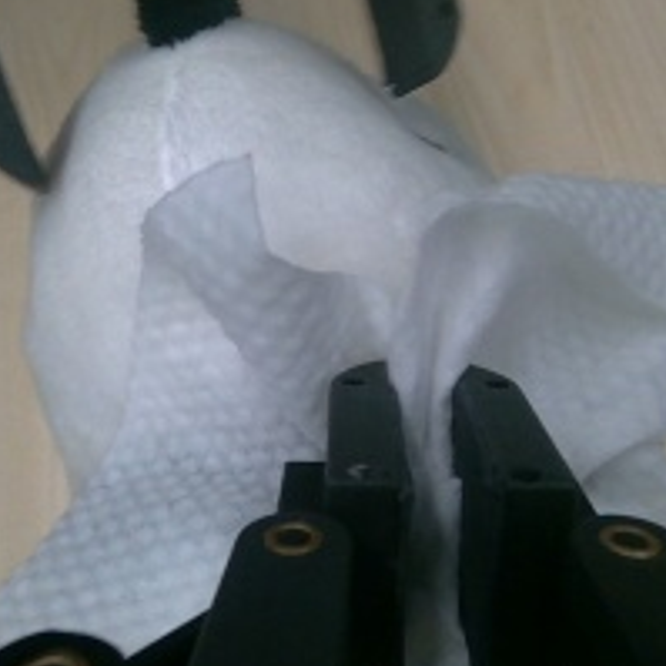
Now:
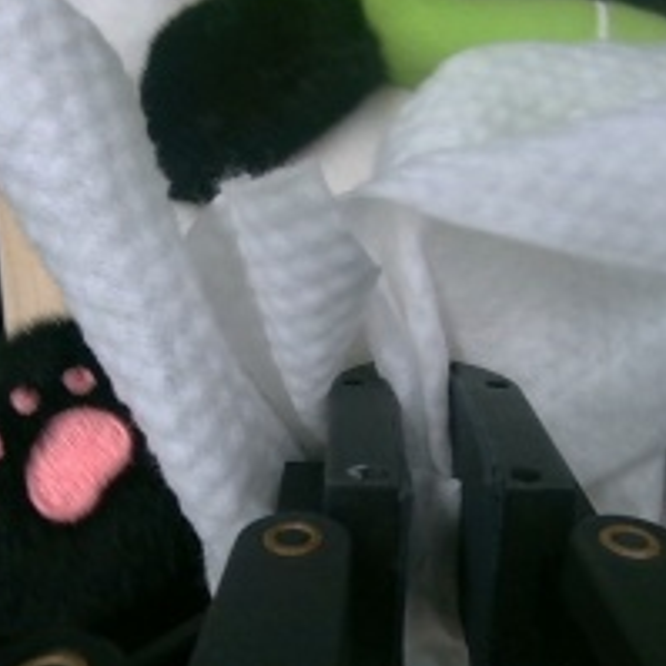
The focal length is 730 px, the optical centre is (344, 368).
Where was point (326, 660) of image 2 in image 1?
on the gripper
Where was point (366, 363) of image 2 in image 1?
moved
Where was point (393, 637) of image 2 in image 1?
on the gripper
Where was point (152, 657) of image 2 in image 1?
on the gripper
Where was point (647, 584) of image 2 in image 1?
on the gripper
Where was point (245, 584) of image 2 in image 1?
on the gripper
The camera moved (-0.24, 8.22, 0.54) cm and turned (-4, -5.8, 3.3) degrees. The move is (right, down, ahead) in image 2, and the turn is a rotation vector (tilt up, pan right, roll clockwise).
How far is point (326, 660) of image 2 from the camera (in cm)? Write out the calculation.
Match in image 1: it moves with the camera, so can't triangulate
Estimated depth: about 5.3 cm
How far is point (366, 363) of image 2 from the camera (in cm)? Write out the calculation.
Match in image 1: it moved, so can't triangulate
Estimated depth: about 10.8 cm
